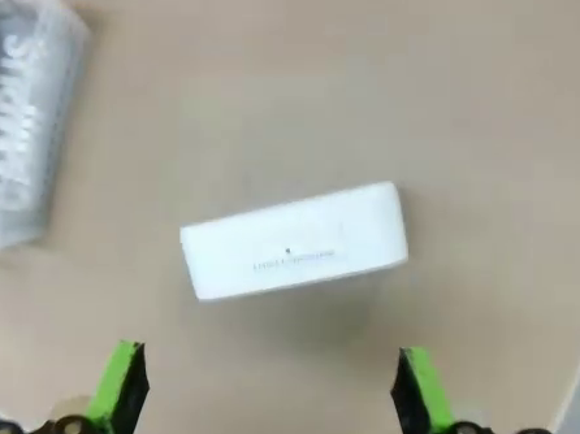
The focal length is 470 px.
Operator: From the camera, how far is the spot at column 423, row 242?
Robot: About 12.9 inches.
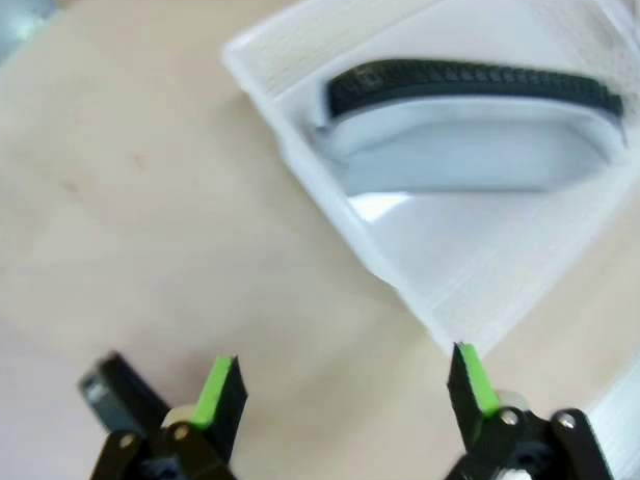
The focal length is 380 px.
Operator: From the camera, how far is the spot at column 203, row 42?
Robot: About 10.2 inches.
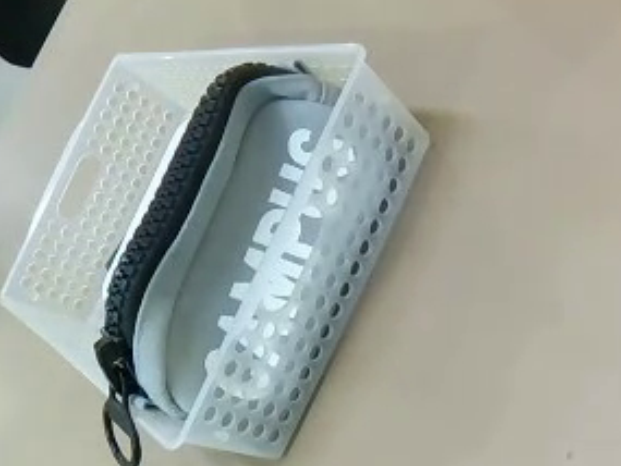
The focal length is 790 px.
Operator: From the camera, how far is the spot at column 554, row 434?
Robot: About 12.1 inches.
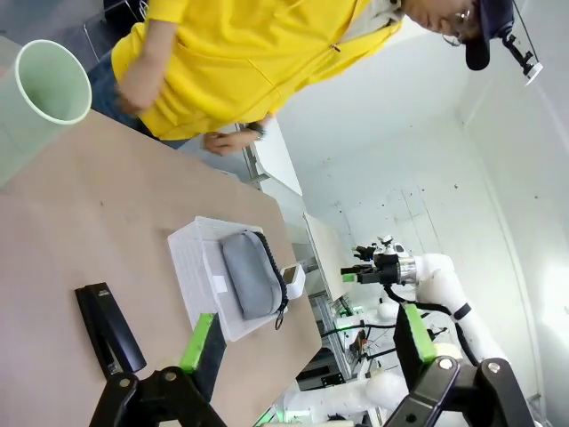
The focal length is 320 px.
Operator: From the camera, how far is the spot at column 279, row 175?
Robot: About 60.7 inches.
